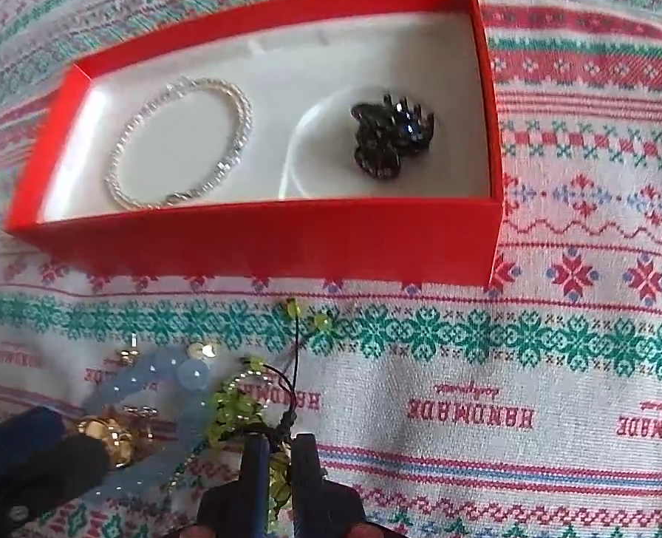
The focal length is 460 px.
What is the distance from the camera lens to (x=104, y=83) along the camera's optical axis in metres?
0.19

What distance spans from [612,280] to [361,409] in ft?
0.33

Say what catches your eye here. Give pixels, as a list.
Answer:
- green beaded string [250, 411]

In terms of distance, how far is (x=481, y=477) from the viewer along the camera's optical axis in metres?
0.13

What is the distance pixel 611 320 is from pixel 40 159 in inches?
9.16

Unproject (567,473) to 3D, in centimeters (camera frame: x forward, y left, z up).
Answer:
(12.1, -7.8, -6.2)

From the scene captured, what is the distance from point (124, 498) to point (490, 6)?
0.901 feet

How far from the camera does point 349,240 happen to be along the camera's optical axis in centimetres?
13.2

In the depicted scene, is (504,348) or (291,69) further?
(291,69)

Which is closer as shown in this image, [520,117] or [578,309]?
[578,309]

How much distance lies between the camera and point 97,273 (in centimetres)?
19.7

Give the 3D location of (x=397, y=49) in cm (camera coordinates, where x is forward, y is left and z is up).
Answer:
(14.8, -2.5, 7.8)

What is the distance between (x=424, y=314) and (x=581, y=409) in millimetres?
63

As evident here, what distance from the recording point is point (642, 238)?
13.9cm

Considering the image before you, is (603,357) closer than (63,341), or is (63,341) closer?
(603,357)

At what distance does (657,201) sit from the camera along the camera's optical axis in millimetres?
142

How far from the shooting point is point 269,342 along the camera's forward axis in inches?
6.38

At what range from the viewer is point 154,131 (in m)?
0.17
